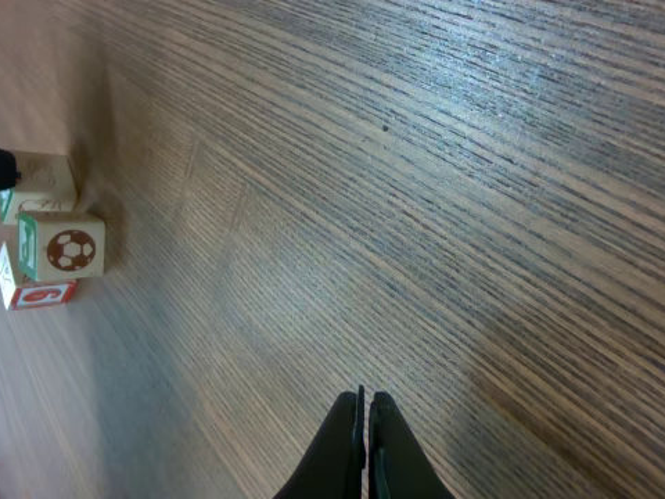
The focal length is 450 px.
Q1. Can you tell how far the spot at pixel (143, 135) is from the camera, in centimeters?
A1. Roughly 20.5 centimeters

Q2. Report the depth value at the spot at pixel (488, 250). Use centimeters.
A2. Roughly 9.8 centimeters

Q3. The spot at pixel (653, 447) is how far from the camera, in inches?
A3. Roughly 3.1 inches

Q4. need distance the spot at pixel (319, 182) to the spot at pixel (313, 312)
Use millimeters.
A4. Roughly 39 millimeters

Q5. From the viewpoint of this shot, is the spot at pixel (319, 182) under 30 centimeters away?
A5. Yes

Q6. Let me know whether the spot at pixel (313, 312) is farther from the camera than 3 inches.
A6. Yes

